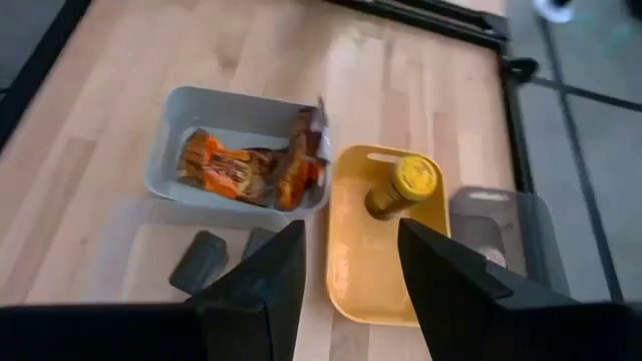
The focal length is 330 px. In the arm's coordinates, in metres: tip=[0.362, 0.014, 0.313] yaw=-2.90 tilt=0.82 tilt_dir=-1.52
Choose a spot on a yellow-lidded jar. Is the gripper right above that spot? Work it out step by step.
Yellow-lidded jar: at (406, 186)
Spot straight below the gripper: (276, 305)
Offset right in the image ≈ 0.127 m
Offset up in the image ≈ 0.119 m
Image right, in the arm's axes = (cos(yaw), sin(yaw)) = (cos(-2.90), sin(-2.90)) = (-0.971, -0.239)
Image up, in the arm's axes = (-sin(yaw), cos(yaw)) = (0.239, -0.971)
Move = offset right × image right + offset up × image up = 0.127 × (-0.971, -0.239) + 0.119 × (0.239, -0.971) = (-0.095, -0.146) m
Target = tip + move = (0.362, 0.014) + (-0.095, -0.146) = (0.267, -0.132) m
Distance to move = √((-0.095)² + (-0.146)²) = 0.174 m
Lined up (within 0.02 m)? 0.174 ≥ 0.02, so no
